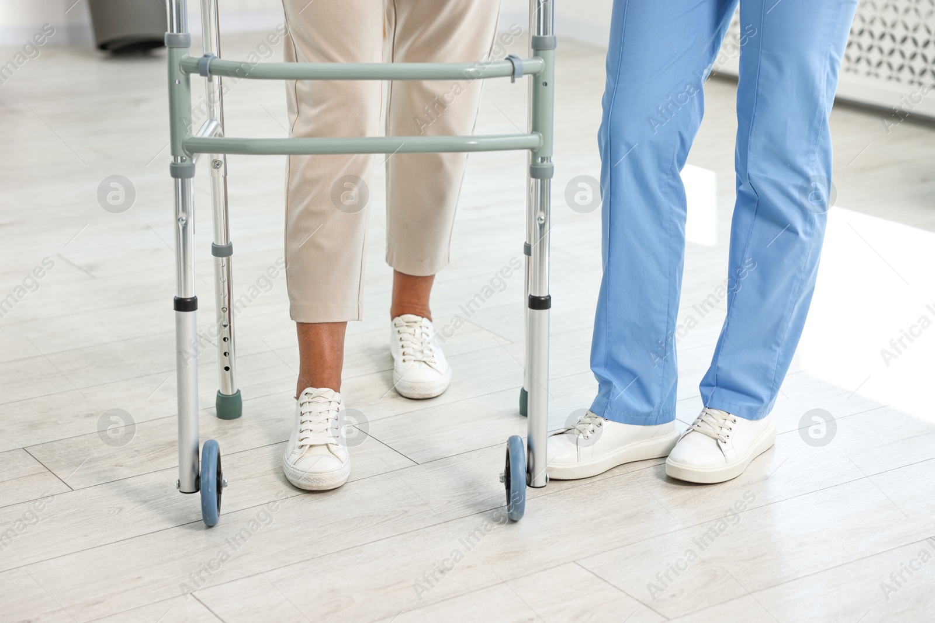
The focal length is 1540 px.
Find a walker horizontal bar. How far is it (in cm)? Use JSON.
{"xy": [363, 70], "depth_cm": 202.8}
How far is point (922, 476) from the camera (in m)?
2.362
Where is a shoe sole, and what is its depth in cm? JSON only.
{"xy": [616, 458], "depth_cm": 237.7}
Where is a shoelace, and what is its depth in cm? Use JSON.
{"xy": [318, 418], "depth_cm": 235.5}
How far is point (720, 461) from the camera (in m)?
2.337
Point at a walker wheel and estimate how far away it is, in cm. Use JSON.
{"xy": [515, 477], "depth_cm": 219.4}
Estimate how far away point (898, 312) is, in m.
3.016
